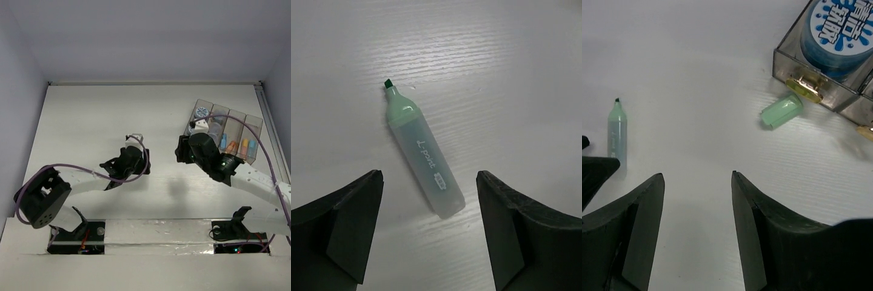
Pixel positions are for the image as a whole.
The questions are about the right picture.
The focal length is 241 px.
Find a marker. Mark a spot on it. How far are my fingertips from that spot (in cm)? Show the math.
Where the fingertips would meet: at (697, 178), depth ≈ 14.9 cm
Marker: at (616, 136), depth ≈ 30.3 cm
Ahead = object depth - fingertip depth = 30.3 - 14.9 = 15.4 cm
Right of the fingertips ≈ -10.7 cm
Down from the fingertips ≈ -3.3 cm
Total distance = sqrt(ahead^2 + right^2 + down^2) = sqrt(15.4^2 + (-10.7)^2 + (-3.3)^2) = 19.0 cm
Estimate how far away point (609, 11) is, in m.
0.324
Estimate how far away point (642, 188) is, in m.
0.113
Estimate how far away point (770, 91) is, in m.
0.270
